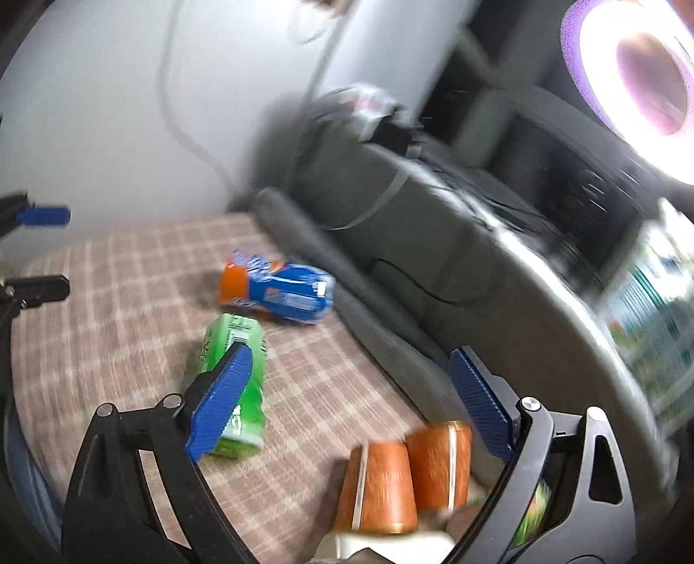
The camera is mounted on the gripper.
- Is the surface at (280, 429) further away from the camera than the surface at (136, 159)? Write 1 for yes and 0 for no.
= 0
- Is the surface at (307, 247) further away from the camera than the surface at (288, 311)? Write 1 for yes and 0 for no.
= 1
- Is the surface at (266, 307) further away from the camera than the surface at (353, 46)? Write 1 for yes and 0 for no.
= 0
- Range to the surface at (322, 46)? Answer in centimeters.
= 32.8
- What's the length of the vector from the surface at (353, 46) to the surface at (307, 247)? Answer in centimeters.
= 37.6
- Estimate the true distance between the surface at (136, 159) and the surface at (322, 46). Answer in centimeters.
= 35.0
